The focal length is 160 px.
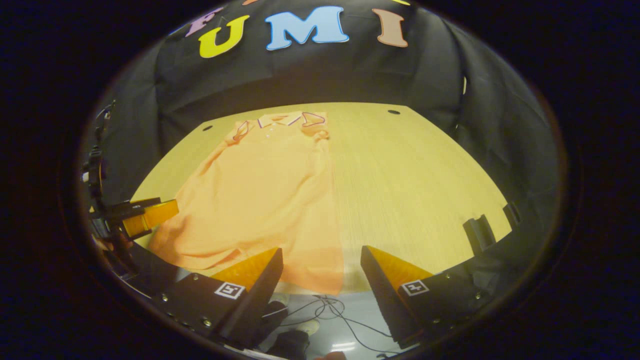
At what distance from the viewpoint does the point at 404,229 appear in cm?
20.0

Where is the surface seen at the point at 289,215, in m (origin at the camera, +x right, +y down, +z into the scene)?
(-0.045, 0.051, 0.225)

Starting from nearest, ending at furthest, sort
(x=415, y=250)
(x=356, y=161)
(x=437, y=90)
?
(x=415, y=250) → (x=356, y=161) → (x=437, y=90)

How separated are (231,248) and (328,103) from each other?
71.9 cm

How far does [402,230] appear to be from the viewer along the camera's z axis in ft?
0.65

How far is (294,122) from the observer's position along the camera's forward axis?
0.49m

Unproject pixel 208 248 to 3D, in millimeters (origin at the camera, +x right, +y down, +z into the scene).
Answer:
(-168, 110, 179)

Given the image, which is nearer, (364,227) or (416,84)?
(364,227)

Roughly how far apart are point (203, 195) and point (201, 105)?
0.73 metres

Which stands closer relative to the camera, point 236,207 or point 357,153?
point 236,207

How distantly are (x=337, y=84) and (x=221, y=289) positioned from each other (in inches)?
30.85

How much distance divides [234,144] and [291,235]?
353 mm

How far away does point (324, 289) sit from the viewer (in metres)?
0.15

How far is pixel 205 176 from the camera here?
302mm

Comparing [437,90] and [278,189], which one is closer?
[278,189]

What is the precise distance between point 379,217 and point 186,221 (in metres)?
0.34

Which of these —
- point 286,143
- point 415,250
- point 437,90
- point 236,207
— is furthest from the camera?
point 437,90

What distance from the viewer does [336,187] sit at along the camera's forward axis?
0.27 meters

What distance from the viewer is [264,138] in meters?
0.41

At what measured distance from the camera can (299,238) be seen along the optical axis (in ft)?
0.65

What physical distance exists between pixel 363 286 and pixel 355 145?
324mm

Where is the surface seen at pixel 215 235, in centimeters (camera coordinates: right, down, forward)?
(-16.3, 9.0, 19.7)

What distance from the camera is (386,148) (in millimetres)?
352
